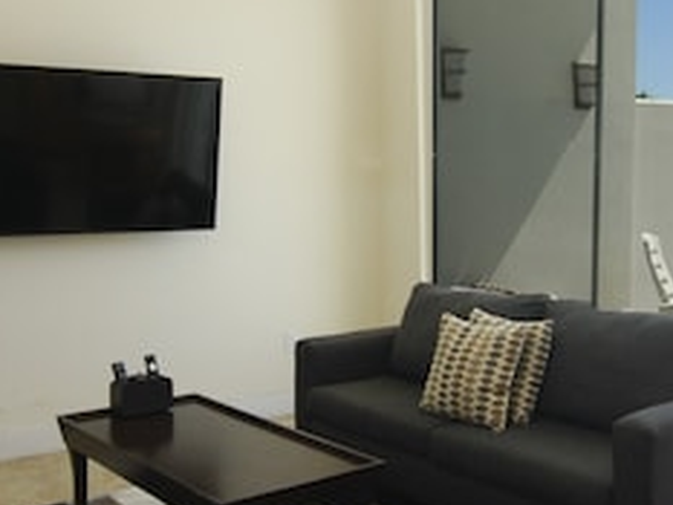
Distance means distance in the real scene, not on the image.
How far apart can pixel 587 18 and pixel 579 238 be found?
1.09m

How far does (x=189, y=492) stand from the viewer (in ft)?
8.67

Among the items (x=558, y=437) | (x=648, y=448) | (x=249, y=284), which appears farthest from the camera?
(x=249, y=284)

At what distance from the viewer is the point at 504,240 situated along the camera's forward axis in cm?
530

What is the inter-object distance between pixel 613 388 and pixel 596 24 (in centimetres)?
204

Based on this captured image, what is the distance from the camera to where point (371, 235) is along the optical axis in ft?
19.2

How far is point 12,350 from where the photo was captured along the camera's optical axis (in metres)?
4.53

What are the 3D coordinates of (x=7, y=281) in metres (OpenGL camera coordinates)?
(-1.63, -0.15, -4.50)

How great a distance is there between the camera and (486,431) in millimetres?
3408

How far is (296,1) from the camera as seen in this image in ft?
17.8

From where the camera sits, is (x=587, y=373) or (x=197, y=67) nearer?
(x=587, y=373)

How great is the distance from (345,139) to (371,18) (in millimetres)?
780

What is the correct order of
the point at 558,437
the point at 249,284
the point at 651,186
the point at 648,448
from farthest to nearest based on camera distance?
the point at 249,284 > the point at 651,186 > the point at 558,437 > the point at 648,448

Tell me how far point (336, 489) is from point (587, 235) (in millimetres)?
2461

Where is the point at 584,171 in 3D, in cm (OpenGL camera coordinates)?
(125, 40, -472)

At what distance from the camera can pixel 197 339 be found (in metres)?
5.13

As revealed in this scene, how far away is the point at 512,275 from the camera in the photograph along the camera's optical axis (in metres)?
5.24

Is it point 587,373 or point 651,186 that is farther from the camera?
point 651,186

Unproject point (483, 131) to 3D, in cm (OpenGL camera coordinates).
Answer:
(85, 70, -541)

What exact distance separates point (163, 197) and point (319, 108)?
4.07 ft

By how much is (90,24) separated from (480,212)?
239cm

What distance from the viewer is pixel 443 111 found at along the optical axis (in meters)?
5.56

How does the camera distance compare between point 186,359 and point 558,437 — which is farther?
point 186,359
